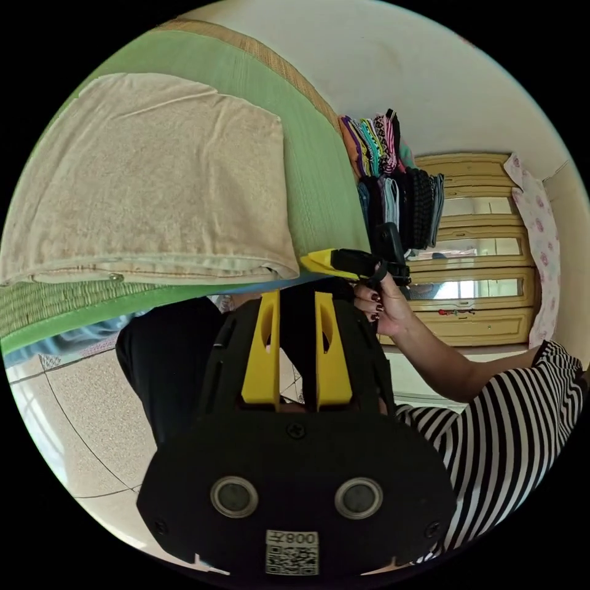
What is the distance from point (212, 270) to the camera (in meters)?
0.170

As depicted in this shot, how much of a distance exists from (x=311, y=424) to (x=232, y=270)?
181 millimetres

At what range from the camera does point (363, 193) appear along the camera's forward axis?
76.3cm

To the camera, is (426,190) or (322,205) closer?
(322,205)

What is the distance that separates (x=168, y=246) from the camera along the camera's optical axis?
0.118m

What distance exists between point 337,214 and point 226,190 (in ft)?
1.463

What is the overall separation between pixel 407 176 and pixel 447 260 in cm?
110.4

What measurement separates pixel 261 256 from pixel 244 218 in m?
0.056

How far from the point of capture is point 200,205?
0.144 meters

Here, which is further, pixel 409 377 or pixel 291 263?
pixel 409 377

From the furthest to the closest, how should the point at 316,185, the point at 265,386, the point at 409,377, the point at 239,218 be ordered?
1. the point at 409,377
2. the point at 316,185
3. the point at 239,218
4. the point at 265,386

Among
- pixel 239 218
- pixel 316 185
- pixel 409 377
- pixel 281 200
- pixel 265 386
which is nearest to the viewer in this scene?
pixel 265 386

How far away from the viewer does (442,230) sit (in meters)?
1.217

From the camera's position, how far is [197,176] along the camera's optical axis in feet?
0.457

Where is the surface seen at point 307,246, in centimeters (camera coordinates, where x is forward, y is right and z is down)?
(36.7, 1.8, -11.8)

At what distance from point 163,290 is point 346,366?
181 millimetres

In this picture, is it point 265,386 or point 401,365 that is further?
point 401,365

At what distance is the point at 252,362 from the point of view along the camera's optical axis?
0.244 ft

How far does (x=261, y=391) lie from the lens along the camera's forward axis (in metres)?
0.064

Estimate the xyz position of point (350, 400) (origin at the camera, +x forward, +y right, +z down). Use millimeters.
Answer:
(62, 21, 41)

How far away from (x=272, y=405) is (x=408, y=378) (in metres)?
2.272

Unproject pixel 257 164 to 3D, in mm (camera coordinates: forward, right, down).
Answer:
(225, -68, -222)

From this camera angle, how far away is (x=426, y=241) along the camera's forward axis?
2.339ft
